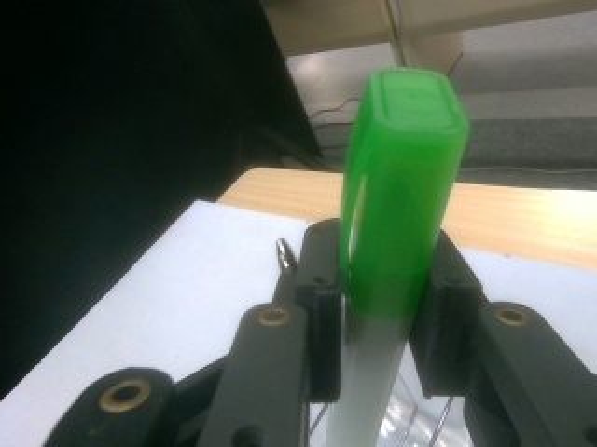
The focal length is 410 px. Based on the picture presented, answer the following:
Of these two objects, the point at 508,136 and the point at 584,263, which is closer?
the point at 584,263

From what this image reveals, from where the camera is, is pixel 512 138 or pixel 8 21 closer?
pixel 8 21

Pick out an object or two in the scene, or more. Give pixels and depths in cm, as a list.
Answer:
- green cap (402,196): 6.7 cm

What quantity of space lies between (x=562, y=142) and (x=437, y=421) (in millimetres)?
1391

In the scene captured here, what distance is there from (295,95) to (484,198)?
41.99 inches

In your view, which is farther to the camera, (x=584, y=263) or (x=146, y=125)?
(x=146, y=125)

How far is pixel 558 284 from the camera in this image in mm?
261

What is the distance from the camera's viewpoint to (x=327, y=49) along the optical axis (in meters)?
1.741

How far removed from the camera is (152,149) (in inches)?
46.54

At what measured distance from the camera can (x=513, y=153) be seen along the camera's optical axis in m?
1.351

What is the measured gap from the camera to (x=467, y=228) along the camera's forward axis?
1.165 feet

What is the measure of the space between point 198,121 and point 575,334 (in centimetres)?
122.4

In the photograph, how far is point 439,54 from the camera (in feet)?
5.802

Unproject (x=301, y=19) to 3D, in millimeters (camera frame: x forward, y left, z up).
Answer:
(1703, -16, 859)

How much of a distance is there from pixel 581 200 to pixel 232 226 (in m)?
0.350

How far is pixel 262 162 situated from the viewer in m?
1.525

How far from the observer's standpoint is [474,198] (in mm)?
377

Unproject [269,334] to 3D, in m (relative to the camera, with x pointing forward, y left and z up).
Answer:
(0.066, 0.004, -0.018)
